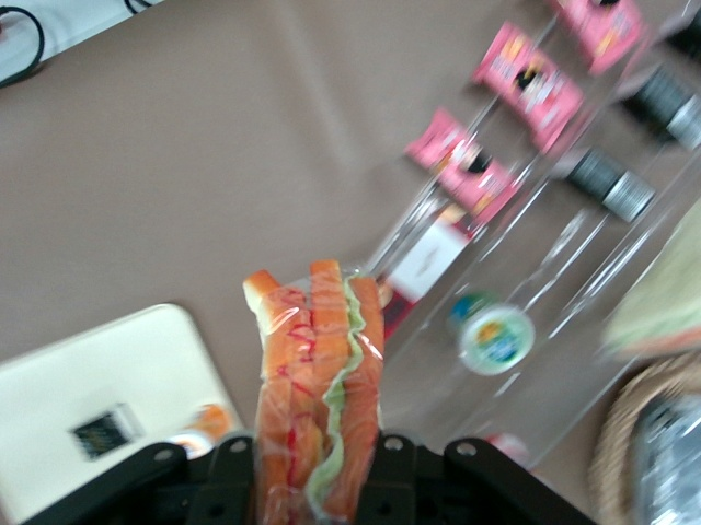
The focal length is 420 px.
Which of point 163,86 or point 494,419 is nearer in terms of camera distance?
point 163,86

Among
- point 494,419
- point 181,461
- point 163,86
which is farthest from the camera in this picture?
point 494,419

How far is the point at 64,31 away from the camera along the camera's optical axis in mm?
516

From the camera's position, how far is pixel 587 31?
0.42 meters

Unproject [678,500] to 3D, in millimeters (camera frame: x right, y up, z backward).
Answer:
(381, -280, -494)

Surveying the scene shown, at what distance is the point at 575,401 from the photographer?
54.5cm

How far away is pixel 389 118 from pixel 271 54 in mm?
162

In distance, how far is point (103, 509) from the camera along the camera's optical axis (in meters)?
0.09

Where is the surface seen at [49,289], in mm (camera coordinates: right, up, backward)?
(-415, -36, -567)

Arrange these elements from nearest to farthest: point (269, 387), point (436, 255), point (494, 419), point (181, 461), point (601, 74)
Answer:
point (181, 461), point (269, 387), point (436, 255), point (601, 74), point (494, 419)

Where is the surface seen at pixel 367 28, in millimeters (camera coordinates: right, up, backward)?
(14, 275, -492)

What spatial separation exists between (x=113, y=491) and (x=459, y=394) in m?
0.51

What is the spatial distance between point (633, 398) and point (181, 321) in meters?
0.58

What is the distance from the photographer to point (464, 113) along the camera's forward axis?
500 mm

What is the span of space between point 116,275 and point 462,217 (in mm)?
452

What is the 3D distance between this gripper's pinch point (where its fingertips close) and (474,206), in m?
0.35

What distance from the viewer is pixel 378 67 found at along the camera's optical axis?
498mm

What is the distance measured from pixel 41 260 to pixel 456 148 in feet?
1.82

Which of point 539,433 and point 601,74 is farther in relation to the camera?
point 539,433

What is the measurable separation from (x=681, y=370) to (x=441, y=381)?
0.28 metres

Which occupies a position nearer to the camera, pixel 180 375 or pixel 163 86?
pixel 163 86

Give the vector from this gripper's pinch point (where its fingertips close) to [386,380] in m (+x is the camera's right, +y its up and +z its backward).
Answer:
(0.050, -0.101, -0.400)

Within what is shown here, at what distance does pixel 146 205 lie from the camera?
542 mm

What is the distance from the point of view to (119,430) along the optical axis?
58.3 cm

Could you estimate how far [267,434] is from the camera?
118 millimetres

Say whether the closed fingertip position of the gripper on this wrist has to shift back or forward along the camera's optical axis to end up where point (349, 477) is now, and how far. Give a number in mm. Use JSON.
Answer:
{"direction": "back", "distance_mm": 47}

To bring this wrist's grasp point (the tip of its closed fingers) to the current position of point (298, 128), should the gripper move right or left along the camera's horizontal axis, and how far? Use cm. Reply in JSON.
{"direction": "left", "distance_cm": 6.0}
